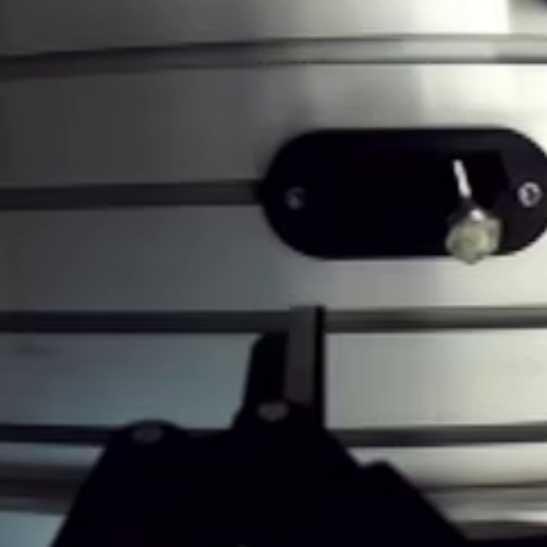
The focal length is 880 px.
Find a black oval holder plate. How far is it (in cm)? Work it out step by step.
Location: (358, 199)
Endpoints: (408, 132), (410, 257)
Apparent span = sqrt((410 - 408)**2 + (257 - 132)**2) = 125 px
Real span ~ 4.3 cm
Distance from the camera = focal length * real span / apparent span = 880 * 4.3 / 125 = 30.3 cm
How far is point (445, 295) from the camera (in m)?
0.324
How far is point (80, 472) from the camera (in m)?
0.350
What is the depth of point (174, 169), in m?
0.313
